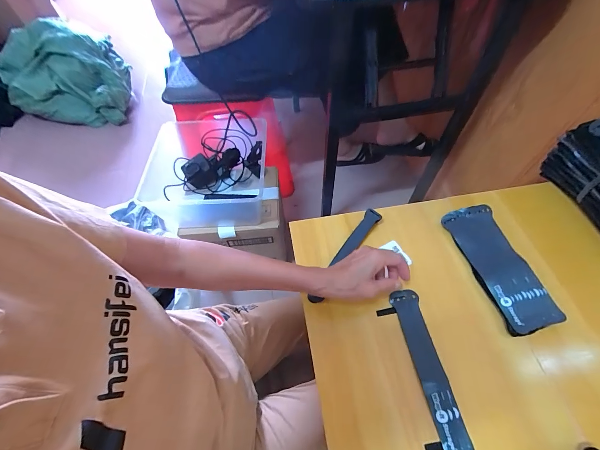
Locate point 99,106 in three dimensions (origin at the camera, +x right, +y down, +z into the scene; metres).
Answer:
(-1.062, -0.628, 1.434)

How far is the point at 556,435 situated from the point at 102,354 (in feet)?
1.62

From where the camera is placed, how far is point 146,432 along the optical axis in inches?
8.13

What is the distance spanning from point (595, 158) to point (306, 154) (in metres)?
0.94

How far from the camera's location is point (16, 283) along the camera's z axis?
0.17 meters

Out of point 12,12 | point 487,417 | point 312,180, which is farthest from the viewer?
point 12,12

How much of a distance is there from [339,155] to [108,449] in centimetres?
116.6

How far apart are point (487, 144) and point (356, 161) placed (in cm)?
52.5

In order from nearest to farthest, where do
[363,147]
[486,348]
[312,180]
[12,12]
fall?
1. [486,348]
2. [363,147]
3. [312,180]
4. [12,12]

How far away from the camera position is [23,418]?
0.14m

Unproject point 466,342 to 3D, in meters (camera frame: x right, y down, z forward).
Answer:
(0.233, 0.164, 0.379)

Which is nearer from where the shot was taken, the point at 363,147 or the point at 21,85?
the point at 363,147

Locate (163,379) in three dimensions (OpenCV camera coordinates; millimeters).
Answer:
(-118, 133, 234)

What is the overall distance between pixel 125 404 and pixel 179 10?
0.74m

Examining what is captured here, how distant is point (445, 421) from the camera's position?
33.0cm

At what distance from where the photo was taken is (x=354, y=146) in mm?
1122

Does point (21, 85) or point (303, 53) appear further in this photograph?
point (21, 85)

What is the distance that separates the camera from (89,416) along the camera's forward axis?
17.4 centimetres

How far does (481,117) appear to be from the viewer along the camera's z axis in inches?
29.97

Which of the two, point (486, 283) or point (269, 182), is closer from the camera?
point (486, 283)

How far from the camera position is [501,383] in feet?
1.16

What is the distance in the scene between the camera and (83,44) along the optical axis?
142.5cm

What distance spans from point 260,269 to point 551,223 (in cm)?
51.9
